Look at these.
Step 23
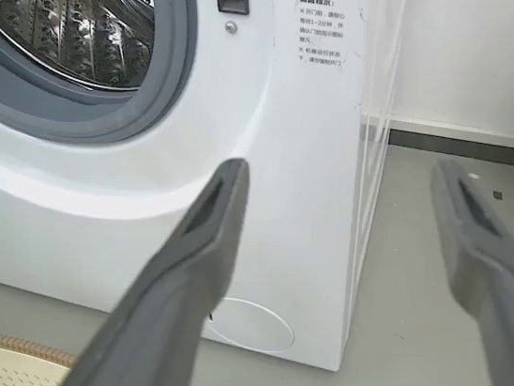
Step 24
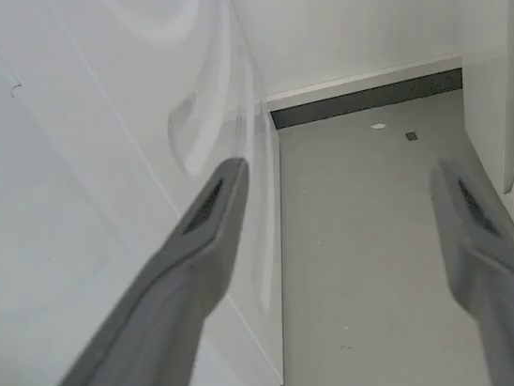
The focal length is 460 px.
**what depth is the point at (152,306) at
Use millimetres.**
76 mm

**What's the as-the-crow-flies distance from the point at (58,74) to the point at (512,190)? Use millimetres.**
473 mm

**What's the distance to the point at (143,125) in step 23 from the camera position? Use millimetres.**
434 mm

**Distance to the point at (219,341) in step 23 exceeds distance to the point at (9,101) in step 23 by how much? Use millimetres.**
136 mm

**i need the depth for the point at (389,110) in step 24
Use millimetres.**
787 mm

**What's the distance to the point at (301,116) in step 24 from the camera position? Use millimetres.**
819 mm

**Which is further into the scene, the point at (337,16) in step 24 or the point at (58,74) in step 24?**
the point at (337,16) in step 24

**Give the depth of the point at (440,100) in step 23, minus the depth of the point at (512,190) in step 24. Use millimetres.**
336 mm

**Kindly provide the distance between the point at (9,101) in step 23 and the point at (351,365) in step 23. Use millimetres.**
508 mm

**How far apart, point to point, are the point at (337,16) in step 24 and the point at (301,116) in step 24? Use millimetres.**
197 mm

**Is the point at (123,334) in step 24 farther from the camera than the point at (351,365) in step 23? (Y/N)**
N

